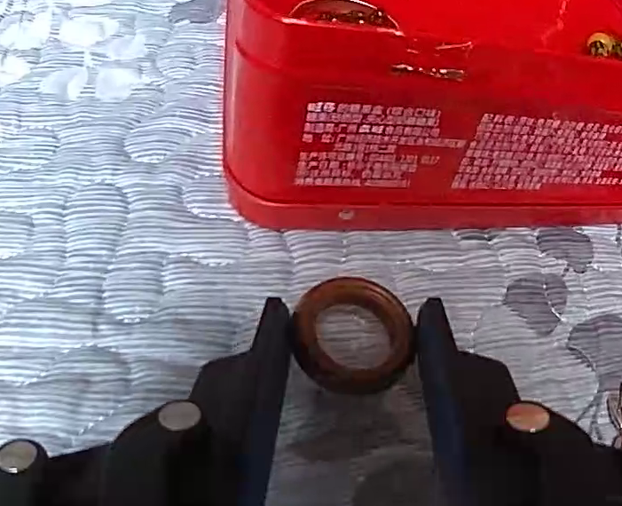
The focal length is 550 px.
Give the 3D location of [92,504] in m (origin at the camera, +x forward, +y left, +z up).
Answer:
(0.069, 0.032, -0.037)

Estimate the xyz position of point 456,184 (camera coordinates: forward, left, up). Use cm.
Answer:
(14.8, -4.1, 1.9)

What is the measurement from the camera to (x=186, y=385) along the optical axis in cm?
13.0

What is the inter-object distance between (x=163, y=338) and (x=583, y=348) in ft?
0.394

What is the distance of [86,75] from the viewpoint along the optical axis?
18.6cm

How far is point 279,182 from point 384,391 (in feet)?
0.194

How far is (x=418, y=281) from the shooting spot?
0.513ft

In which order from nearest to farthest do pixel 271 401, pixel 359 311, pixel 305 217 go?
1. pixel 271 401
2. pixel 359 311
3. pixel 305 217

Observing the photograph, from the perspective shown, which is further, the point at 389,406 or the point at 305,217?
the point at 305,217

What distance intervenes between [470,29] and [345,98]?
6.09 inches

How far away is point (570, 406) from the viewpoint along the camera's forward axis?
0.139m

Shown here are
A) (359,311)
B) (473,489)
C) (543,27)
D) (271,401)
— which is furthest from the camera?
(543,27)

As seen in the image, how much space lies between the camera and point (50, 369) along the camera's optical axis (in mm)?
125

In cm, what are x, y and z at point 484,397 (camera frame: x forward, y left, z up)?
(8.4, -2.8, -2.4)

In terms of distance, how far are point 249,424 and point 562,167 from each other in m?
0.118

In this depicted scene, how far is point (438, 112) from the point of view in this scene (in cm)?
12.5

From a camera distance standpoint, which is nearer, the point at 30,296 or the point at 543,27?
the point at 30,296

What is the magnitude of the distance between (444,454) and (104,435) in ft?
0.262

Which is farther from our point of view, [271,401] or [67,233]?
[67,233]

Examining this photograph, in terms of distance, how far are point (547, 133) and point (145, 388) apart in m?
0.122

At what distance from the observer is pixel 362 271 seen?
156 millimetres

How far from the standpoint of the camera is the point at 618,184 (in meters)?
0.157

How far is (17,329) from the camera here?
0.129 metres
